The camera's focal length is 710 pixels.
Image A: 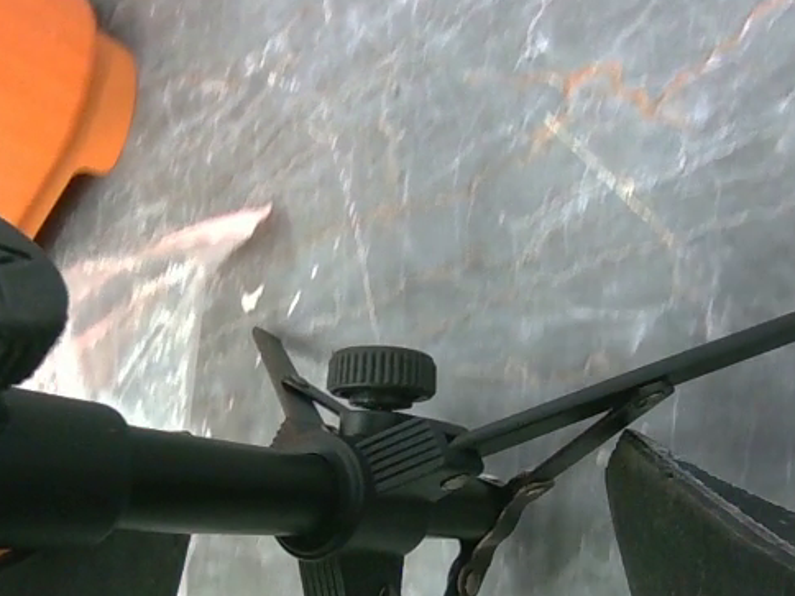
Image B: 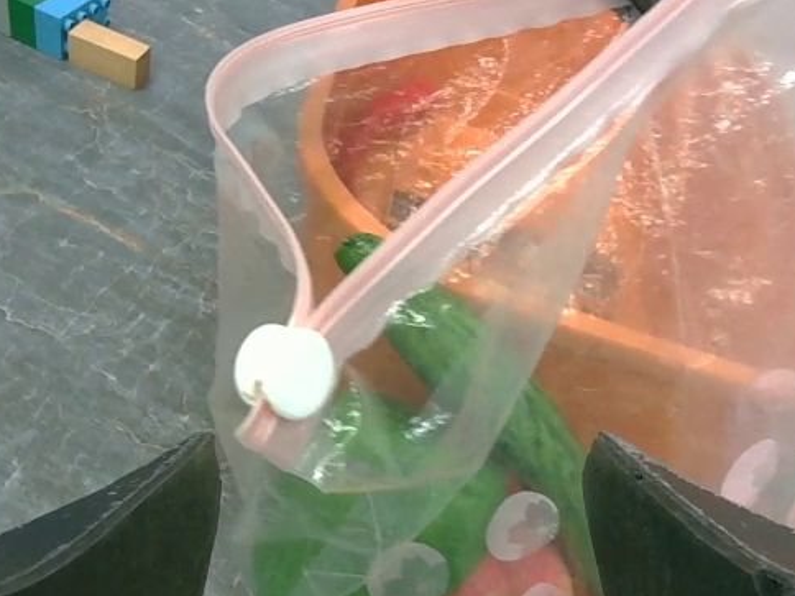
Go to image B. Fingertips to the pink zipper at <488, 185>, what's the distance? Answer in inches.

2 inches

